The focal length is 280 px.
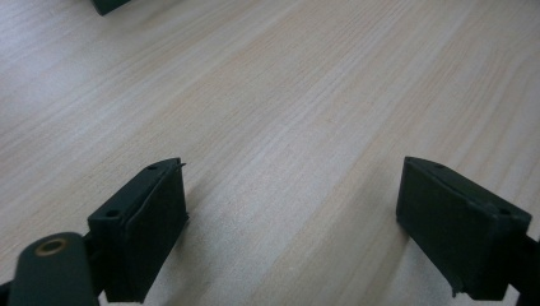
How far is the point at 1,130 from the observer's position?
12.0cm

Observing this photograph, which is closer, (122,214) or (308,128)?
(122,214)

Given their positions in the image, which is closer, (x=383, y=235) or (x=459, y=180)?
(x=459, y=180)

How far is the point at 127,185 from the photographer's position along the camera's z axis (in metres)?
0.072

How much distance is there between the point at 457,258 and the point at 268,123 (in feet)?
0.274

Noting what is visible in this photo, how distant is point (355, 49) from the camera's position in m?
0.147

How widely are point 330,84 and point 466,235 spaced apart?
0.298 ft

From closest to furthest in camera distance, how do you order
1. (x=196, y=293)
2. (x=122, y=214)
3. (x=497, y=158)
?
(x=122, y=214)
(x=196, y=293)
(x=497, y=158)

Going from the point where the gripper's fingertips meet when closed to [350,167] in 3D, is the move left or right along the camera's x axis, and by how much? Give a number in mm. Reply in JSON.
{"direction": "right", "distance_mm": 23}

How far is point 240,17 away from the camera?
0.159 meters

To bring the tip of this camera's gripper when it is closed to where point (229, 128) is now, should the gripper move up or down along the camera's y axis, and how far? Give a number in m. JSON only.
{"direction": "up", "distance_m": 0.018}

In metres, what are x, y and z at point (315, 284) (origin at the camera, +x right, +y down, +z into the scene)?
(0.015, 0.044, 0.092)

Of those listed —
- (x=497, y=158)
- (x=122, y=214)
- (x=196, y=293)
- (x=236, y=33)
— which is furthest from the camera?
(x=236, y=33)

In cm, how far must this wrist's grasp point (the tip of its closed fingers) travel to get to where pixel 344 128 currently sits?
3.1

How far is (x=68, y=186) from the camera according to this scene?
107mm

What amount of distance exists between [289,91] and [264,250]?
0.074 meters

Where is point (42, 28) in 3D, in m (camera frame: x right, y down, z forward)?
(-0.127, -0.069, 0.153)

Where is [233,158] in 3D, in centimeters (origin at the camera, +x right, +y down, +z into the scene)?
(-1.5, 0.2, 11.4)

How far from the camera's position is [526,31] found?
15.5 cm

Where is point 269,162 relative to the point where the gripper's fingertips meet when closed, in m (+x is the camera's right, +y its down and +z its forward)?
(-0.010, -0.004, 0.000)

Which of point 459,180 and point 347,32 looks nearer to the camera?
point 459,180

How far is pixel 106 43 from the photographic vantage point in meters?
0.147

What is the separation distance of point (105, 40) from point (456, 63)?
187mm

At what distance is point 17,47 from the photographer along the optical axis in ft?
0.477

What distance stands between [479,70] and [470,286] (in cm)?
12.4

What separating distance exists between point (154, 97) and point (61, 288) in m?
0.099

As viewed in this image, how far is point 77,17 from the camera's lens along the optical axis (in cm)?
15.8
